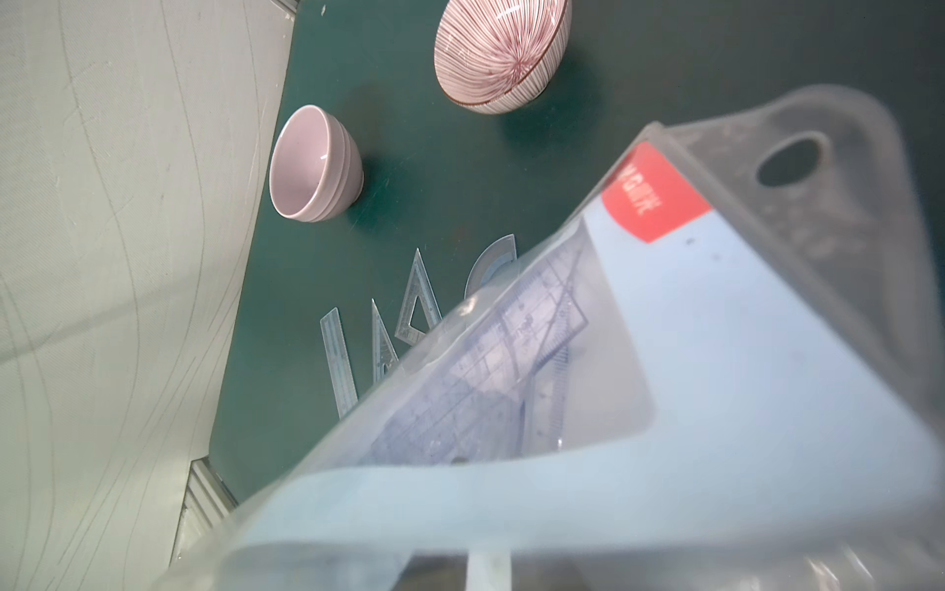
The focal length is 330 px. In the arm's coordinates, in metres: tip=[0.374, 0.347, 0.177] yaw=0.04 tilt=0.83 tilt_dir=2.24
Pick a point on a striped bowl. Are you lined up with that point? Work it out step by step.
Striped bowl: at (500, 44)
Where the gripper would land, going straight down: (612, 404)
Gap right in the picture ~ -0.067 m
Gap up in the picture ~ 0.275 m
Picture right, in the arm's axes = (cos(yaw), sin(yaw)) = (cos(0.04), sin(0.04)) = (0.999, 0.040)
Picture up, in the arm's axes = (-sin(yaw), cos(yaw)) = (-0.040, 0.999)
Move = gap right * picture right + gap up * picture up = -0.067 * (0.999, 0.040) + 0.275 * (-0.040, 0.999) = (-0.078, 0.272) m
Goal = tip + move = (0.374, 0.347) + (-0.078, 0.272) = (0.296, 0.619) m
Length of the move = sqrt((-0.078)**2 + 0.272**2) = 0.283 m
Lined up (within 0.02 m)? 0.283 >= 0.02, so no
